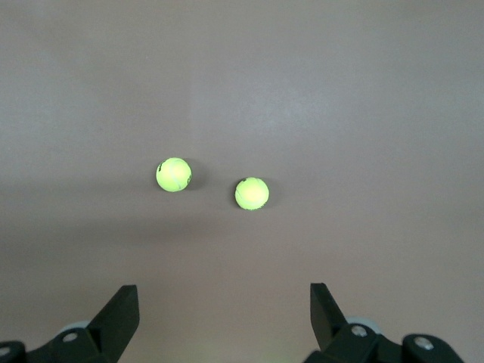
Prompt: I'm curious how wide the tennis ball seen at (174, 172) is.
A) 1.7cm
B) 6.5cm
C) 2.7cm
D) 4.2cm
Response: B)

Prompt: What distance is the tennis ball seen at (174, 172) from the camera at?
A) 163.1cm
B) 31.8cm
C) 94.5cm
D) 54.8cm
Response: D)

